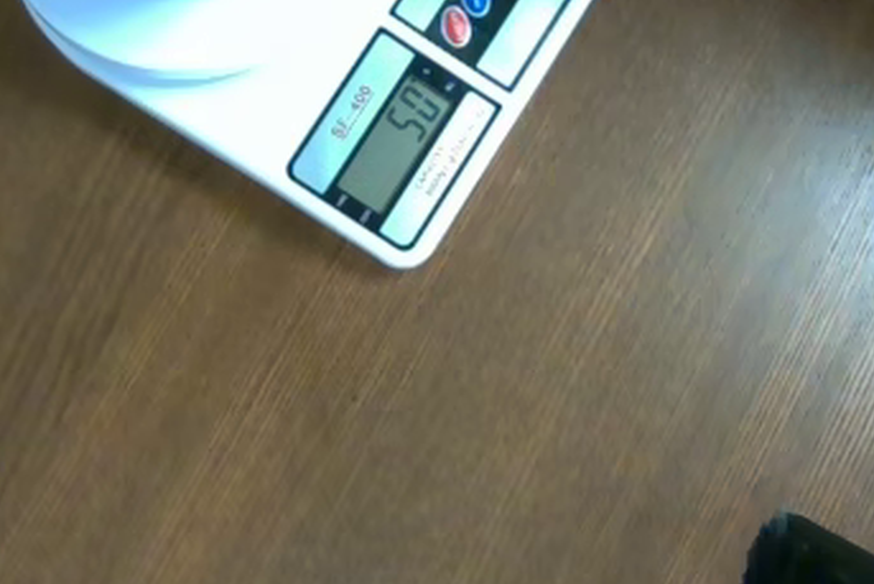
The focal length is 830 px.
(1) Please report the distance between the fingertips and the grey display @ [398, 116]. Answer in cm. Round it.
Solution: 24 cm.
